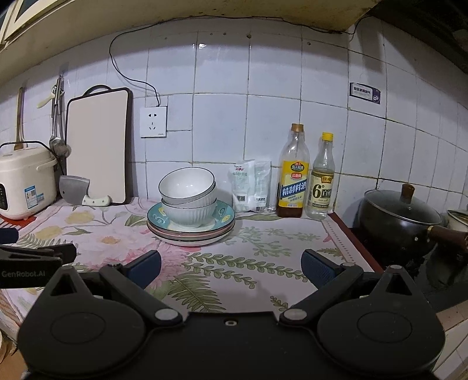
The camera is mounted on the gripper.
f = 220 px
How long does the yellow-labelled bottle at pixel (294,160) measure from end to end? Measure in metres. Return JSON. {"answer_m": 0.257}
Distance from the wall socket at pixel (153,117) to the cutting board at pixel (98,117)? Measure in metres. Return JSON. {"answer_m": 0.194}
